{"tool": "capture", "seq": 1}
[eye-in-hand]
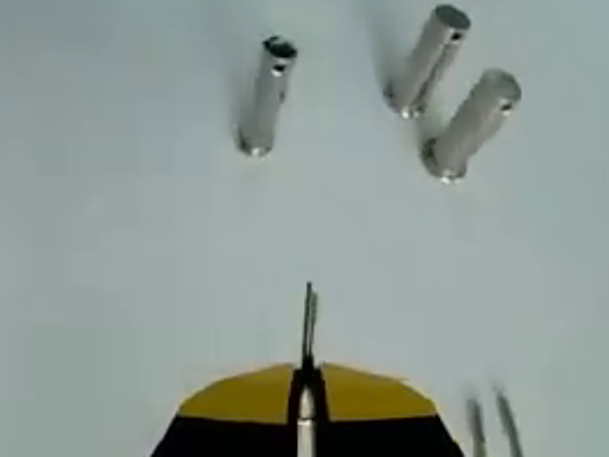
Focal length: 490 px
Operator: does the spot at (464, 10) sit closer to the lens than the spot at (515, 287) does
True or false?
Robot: False
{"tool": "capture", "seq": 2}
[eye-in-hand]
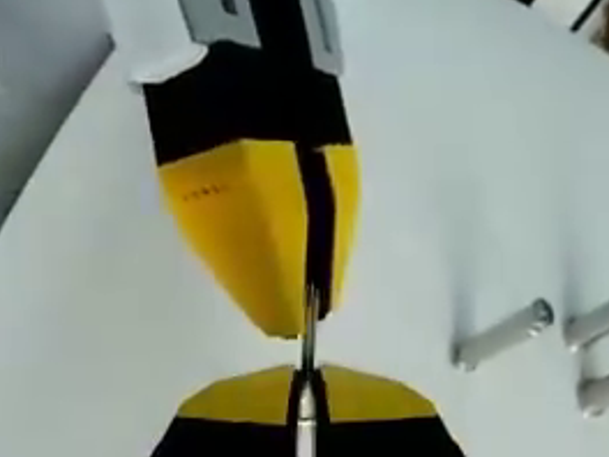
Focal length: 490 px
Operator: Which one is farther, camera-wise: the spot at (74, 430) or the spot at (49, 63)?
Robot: The spot at (49, 63)
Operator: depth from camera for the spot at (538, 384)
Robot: 24.5 cm
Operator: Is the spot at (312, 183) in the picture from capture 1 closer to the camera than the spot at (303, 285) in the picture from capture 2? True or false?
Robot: False
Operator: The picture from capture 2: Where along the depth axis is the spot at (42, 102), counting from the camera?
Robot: 24.7 cm
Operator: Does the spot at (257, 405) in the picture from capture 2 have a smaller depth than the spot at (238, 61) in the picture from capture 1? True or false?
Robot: True
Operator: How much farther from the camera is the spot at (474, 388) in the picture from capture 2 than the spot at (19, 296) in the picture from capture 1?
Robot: 6.4 cm
